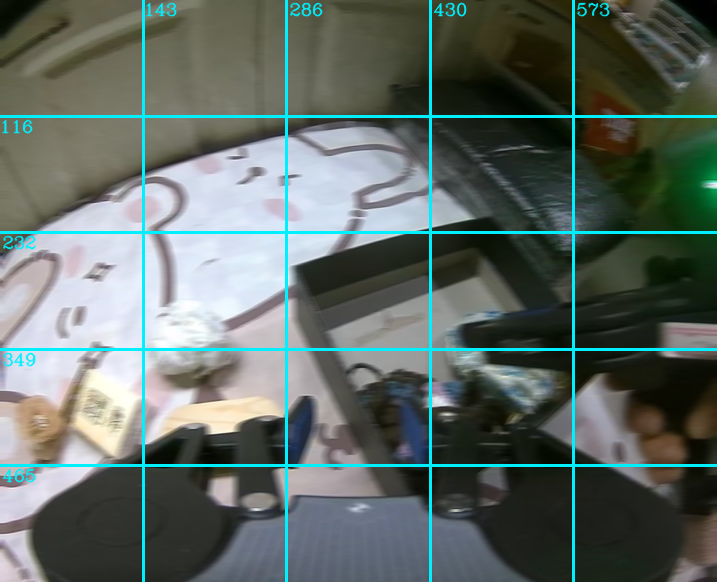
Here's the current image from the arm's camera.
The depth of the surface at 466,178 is 0.355m.
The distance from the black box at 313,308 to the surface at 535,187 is 0.276m.
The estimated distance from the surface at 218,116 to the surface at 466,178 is 0.305m.
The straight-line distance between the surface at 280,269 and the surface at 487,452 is 0.260m.
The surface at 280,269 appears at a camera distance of 0.305m.
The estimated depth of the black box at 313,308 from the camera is 0.209m.
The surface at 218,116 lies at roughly 0.323m from the camera.
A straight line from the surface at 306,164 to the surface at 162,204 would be 0.180m long.
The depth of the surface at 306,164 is 0.380m.
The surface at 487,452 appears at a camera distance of 0.083m.
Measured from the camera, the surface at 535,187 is 0.312m away.
